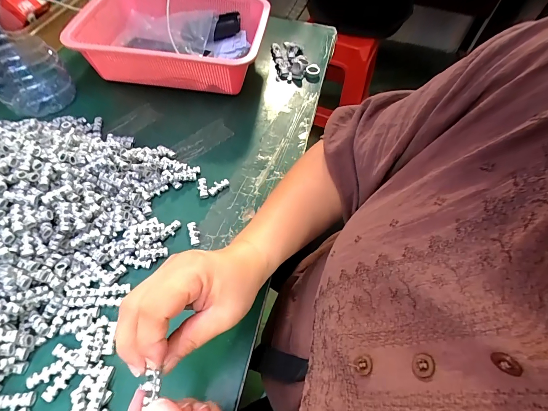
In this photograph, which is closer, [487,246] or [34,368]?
[487,246]

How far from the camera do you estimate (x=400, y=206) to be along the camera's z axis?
0.225 m

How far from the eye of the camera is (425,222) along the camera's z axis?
0.669 ft

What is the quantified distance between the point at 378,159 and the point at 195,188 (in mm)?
243

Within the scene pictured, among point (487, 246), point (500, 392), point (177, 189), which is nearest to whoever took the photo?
point (500, 392)

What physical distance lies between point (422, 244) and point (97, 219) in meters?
0.341

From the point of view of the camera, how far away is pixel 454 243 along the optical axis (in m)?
0.189

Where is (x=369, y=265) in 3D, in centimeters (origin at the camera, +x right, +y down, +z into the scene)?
(7.0, 4.4, 22.3)

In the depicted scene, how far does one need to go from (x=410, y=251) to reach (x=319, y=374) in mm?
116

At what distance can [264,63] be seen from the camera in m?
0.571

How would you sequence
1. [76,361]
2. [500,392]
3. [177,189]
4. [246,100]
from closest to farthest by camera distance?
[500,392], [76,361], [177,189], [246,100]

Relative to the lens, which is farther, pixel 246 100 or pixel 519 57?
pixel 246 100

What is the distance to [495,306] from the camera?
162 mm

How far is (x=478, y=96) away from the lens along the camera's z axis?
0.671ft

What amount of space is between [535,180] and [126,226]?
37.7 centimetres

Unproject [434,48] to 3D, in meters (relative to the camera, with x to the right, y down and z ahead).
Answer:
(1.034, -1.012, 1.952)

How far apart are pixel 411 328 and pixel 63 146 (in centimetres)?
43.9

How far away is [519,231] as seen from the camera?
164mm

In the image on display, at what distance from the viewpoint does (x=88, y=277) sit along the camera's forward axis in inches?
12.94

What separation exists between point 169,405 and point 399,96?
13.63 inches

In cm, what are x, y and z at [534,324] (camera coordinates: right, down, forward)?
(12.8, 5.8, 14.9)

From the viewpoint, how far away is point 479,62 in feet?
0.674

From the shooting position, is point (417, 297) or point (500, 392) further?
point (417, 297)
